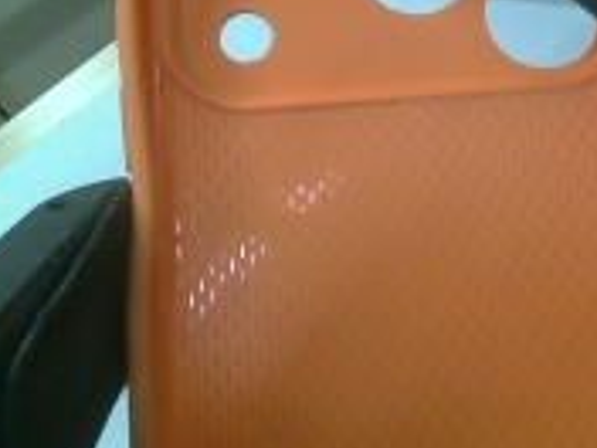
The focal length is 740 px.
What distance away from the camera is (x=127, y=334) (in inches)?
3.44

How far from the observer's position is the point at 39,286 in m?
0.07

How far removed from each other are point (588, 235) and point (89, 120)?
32.4 centimetres

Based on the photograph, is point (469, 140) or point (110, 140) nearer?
point (469, 140)

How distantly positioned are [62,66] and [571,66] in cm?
153.5

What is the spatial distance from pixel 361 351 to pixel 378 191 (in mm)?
20

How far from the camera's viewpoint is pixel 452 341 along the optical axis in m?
0.09

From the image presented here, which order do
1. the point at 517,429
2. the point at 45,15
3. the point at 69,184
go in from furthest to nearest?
the point at 45,15
the point at 69,184
the point at 517,429

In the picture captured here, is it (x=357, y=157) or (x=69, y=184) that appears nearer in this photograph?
(x=357, y=157)

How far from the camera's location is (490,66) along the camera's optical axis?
9.4 cm

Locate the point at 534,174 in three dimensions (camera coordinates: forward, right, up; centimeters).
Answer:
(9.1, 3.0, 0.6)

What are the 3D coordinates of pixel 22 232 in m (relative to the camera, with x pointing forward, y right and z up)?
(0.080, -0.029, -0.001)

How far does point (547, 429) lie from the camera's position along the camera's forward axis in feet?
0.29

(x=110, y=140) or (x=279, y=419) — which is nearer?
(x=279, y=419)

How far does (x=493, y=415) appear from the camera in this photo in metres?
0.09

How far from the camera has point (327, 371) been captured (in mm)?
90

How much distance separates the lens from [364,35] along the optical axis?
0.10 metres

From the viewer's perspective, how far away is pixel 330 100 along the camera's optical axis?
95mm

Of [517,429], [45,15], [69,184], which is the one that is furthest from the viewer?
[45,15]

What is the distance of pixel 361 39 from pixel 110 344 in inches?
1.93

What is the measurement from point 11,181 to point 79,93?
110 millimetres

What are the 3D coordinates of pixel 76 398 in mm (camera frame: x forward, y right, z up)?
(76, -22, -17)

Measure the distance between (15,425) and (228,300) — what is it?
0.106 feet
